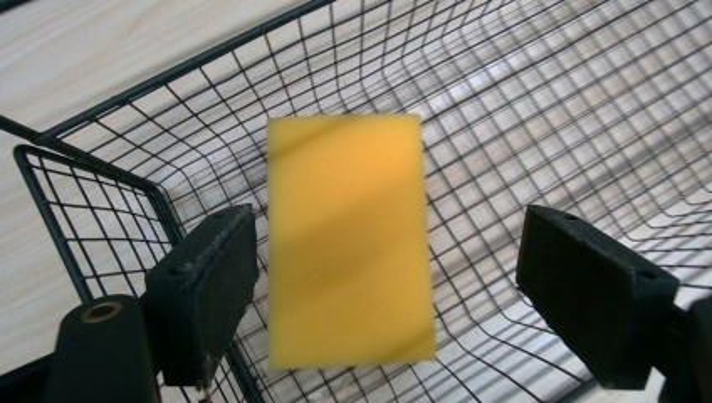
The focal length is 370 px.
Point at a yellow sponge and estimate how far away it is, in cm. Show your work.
Location: (350, 272)
Endpoints: (343, 115), (352, 365)
Apparent span = sqrt((352 - 343)^2 + (365 - 115)^2) = 250 px
True span: about 10.3 cm
Depth = focal length * true span / apparent span = 370 * 10.3 / 250 = 15.2 cm
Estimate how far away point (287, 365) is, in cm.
14.3
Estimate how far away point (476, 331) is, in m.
0.182
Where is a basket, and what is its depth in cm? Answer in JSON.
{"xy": [554, 88], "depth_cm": 20.2}
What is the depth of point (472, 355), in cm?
18.0
